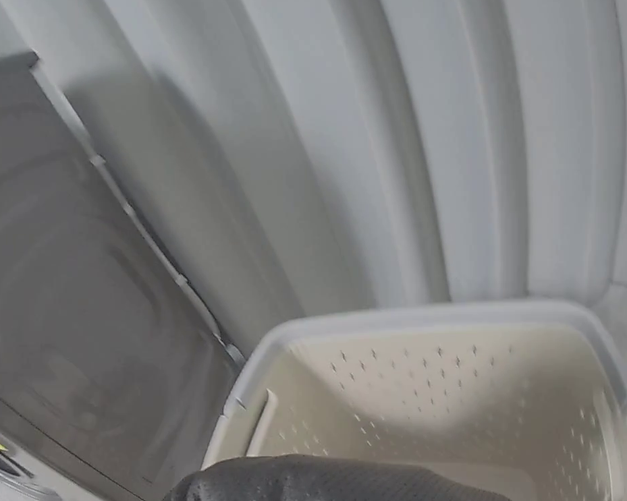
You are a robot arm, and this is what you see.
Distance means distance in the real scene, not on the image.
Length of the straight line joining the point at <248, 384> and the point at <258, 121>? 43.6 cm
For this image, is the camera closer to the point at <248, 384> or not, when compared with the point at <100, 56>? yes
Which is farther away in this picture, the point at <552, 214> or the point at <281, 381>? the point at <552, 214>
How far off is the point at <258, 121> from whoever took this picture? 60.0 cm
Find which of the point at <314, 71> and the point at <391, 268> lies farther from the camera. the point at <391, 268>
